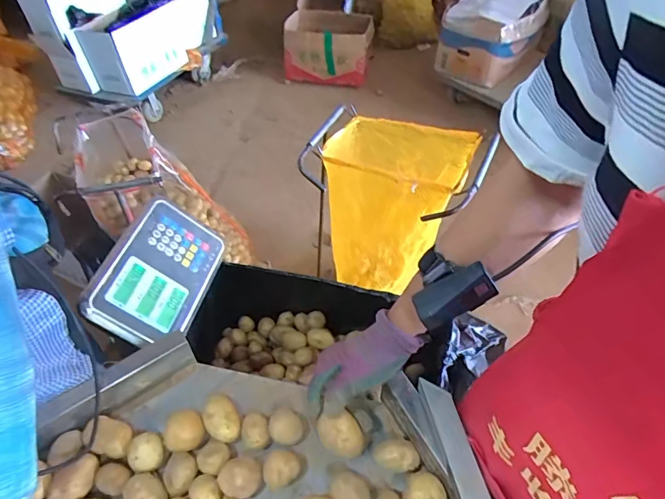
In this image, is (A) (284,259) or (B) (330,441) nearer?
(B) (330,441)

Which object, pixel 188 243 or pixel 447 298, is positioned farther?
pixel 188 243

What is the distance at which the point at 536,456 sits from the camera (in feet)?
1.069

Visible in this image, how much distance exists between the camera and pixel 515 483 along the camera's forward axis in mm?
384

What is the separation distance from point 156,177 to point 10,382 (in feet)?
2.218

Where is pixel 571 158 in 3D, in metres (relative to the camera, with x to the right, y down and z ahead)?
(0.157, -0.060, 0.315)

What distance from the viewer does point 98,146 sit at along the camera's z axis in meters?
1.157

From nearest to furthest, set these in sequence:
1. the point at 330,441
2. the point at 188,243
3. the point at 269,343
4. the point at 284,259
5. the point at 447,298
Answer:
the point at 447,298 < the point at 330,441 < the point at 188,243 < the point at 269,343 < the point at 284,259

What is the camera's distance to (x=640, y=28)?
21.3cm

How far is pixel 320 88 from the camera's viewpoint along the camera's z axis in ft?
7.724

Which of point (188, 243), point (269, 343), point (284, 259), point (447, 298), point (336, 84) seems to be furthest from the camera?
point (336, 84)

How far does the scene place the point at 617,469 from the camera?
238 mm

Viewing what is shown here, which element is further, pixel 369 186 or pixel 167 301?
pixel 369 186

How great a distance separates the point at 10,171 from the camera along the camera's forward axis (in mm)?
2195

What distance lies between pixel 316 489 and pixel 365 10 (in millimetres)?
2615

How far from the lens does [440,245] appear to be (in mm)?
451

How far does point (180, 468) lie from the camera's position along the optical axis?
0.477 metres

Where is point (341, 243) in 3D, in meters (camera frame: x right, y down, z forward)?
(0.021, -0.015, 1.094)

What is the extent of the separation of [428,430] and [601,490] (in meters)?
0.249

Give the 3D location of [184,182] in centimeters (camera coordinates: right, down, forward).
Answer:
(-36.7, -16.7, 111.5)

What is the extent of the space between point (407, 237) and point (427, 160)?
196mm

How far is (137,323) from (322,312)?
343 mm

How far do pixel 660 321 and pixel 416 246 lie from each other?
2.689 feet
